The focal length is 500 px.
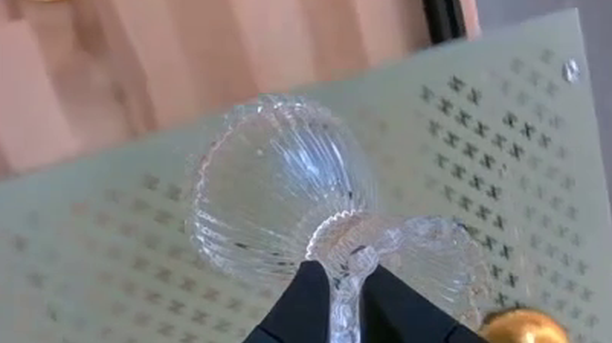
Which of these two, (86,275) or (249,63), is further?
(249,63)

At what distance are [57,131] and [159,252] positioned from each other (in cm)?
17.5

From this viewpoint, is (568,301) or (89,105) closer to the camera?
(568,301)

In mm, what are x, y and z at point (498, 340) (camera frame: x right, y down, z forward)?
(99, 87, 250)

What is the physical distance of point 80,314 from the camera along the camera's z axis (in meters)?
0.21

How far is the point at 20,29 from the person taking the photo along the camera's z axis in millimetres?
327

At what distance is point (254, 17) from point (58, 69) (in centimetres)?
13.7

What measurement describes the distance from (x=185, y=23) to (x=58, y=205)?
19.0 centimetres

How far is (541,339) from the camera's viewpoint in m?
0.25

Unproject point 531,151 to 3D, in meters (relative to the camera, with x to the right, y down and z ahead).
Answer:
(0.112, -0.010, 0.248)

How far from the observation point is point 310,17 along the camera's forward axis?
0.37 meters

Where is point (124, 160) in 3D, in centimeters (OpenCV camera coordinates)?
(-7.5, -0.4, 20.5)

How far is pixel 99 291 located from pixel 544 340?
0.22 m

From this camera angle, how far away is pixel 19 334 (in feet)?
0.66

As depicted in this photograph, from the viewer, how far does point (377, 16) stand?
0.38 m

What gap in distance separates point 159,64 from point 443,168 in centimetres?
21.3

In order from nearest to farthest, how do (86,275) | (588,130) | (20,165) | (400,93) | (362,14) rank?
(86,275) → (400,93) → (588,130) → (20,165) → (362,14)

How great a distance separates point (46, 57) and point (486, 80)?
0.903 ft

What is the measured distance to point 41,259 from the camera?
20.1cm

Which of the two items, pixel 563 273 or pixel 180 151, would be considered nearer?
pixel 180 151

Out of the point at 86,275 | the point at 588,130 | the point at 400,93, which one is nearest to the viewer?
the point at 86,275

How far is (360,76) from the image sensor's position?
0.22 m

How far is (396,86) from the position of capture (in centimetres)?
22.7
